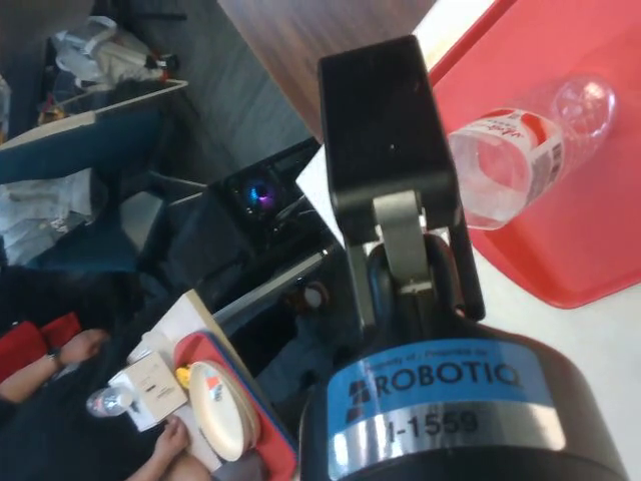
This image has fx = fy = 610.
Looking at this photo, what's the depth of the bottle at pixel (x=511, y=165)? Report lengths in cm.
Approximately 38 centimeters
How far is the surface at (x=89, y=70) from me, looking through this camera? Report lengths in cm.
Approximately 210 centimeters
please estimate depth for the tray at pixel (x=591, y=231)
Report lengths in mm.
Approximately 540 millimeters
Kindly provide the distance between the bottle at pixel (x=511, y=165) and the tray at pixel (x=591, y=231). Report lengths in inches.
Approximately 8 inches
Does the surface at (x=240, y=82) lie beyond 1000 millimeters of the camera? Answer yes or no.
Yes
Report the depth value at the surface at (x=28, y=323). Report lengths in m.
Approximately 2.24 meters
